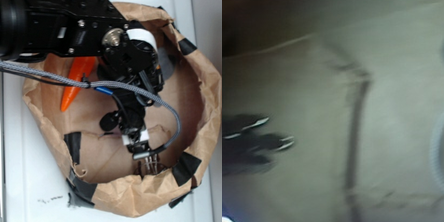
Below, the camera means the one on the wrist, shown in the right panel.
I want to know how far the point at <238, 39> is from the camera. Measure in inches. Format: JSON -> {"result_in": 5.6}
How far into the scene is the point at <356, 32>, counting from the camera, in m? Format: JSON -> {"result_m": 0.124}
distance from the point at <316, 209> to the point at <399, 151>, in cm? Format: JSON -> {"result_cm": 3.4}
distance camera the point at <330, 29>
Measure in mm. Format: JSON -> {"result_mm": 128}
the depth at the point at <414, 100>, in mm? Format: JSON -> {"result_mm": 113}
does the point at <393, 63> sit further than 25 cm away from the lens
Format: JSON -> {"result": false}
